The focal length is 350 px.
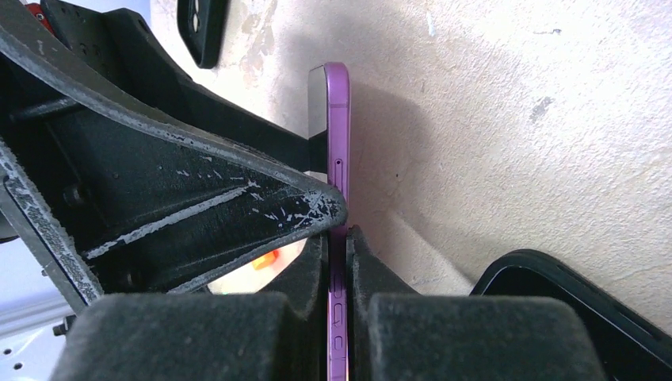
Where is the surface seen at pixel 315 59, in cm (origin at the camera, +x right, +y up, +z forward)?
(-1.5, 7.5, 18.8)

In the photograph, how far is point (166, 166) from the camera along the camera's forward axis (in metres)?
0.10

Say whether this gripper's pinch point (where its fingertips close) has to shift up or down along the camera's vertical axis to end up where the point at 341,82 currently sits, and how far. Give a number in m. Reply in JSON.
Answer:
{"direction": "up", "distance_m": 0.054}

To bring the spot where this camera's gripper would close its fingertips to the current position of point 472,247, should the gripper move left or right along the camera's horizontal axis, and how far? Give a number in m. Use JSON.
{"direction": "right", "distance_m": 0.052}

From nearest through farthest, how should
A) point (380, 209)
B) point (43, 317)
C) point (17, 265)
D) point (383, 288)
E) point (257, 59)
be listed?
1. point (383, 288)
2. point (380, 209)
3. point (257, 59)
4. point (17, 265)
5. point (43, 317)

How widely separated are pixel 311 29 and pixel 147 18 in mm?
372

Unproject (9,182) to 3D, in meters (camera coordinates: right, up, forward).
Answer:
(-0.081, 0.003, 0.082)

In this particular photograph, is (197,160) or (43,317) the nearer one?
(197,160)

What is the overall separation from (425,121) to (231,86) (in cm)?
19.3

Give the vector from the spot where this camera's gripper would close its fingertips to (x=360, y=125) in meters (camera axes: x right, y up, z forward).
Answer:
(0.011, 0.050, 0.021)

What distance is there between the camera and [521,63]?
0.355 ft

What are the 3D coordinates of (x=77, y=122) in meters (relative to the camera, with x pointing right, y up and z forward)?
(-0.073, 0.020, 0.094)

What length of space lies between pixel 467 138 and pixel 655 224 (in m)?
0.06

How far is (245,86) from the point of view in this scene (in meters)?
0.26

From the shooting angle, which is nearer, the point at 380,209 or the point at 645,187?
the point at 645,187

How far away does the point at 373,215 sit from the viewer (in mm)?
174

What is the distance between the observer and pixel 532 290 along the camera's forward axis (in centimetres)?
10.7

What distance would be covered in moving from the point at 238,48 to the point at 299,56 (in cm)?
8.5

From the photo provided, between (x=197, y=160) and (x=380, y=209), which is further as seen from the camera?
(x=380, y=209)

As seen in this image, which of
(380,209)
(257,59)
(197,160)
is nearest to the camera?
(197,160)

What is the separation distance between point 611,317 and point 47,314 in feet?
2.83

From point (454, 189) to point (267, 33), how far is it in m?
0.16

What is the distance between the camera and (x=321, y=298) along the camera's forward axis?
73 millimetres

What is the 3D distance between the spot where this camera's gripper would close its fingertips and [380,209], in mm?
30

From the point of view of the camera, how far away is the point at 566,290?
0.10 metres

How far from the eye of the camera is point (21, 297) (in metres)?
0.62

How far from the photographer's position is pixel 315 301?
0.232 feet
